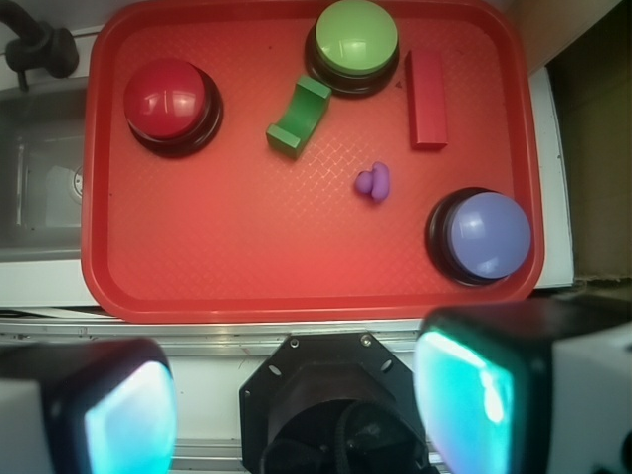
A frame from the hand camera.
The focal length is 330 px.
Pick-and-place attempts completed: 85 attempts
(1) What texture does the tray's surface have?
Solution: It has a fine, raised crisscross texture.
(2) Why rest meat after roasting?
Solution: Resting lets the juices redistribute so the meat stays moist when it's cut.
(3) I'd like the distance from the camera to the surface at column 350, row 87.
Solution: 293 millimetres
(4) What's the camera depth reading for the purple button at pixel column 486, row 236?
Solution: 272 millimetres
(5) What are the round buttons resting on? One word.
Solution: Tray
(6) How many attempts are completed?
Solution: 85 pick-and-place attempts have been completed.
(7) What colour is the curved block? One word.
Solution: Green
